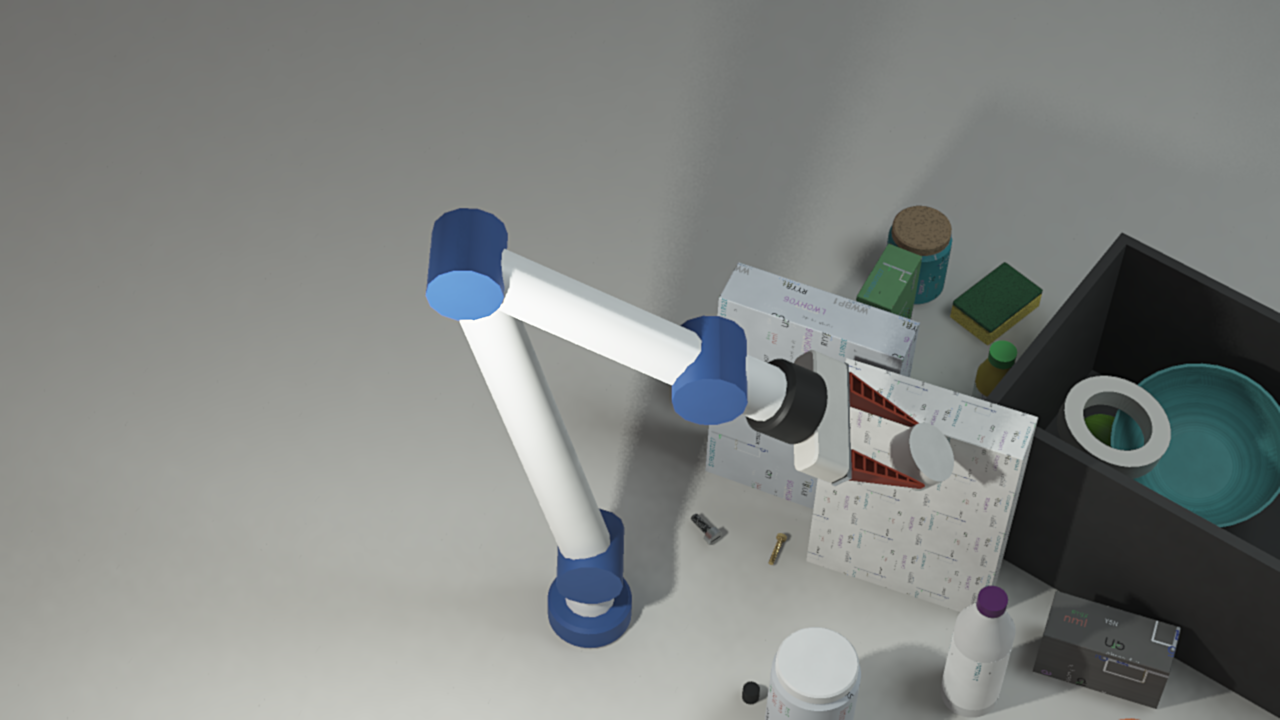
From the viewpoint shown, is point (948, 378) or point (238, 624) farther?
point (948, 378)

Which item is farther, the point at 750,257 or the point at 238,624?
the point at 750,257

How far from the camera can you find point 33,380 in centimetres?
272.7

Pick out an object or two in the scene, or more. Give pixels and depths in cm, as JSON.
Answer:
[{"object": "box", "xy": [935, 521], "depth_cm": 245.9}]

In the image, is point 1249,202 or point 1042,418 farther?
point 1249,202

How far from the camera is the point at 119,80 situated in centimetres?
303.2

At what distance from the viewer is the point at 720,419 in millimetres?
2172

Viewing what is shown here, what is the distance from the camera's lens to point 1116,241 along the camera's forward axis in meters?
2.605

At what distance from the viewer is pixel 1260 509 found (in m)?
2.492

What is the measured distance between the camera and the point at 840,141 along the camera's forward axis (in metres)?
2.996

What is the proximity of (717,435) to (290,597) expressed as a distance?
489mm

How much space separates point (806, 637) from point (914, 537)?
0.184 metres

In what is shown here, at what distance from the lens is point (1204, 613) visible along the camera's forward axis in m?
2.452

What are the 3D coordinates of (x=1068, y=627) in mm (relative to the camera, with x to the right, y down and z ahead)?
(439, 274, 2467)

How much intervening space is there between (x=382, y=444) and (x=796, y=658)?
576mm

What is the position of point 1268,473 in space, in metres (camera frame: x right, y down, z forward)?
(0.664, 0.120, 2.542)

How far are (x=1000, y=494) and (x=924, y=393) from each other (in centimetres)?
12.6

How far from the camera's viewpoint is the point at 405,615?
100.05 inches
